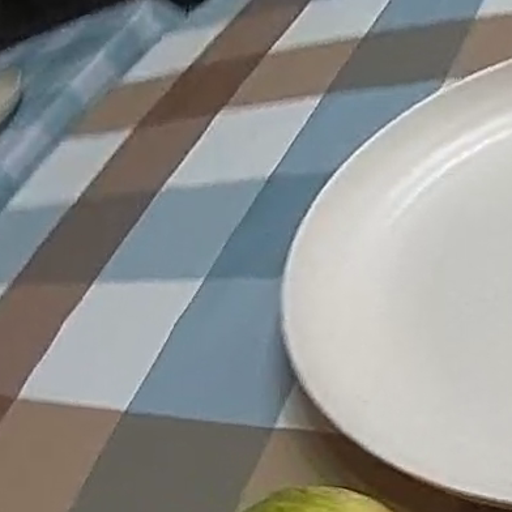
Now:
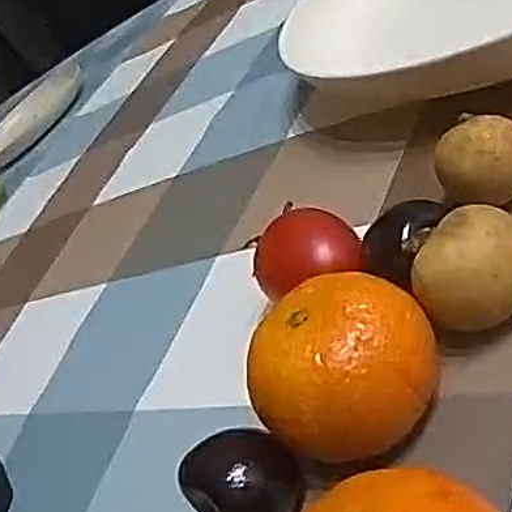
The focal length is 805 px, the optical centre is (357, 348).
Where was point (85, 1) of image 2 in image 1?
out of view
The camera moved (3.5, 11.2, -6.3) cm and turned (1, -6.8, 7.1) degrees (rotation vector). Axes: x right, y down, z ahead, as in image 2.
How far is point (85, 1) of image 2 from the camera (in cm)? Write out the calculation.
Match in image 1: out of view, so can't triangulate
Depth ≈ 224.3 cm
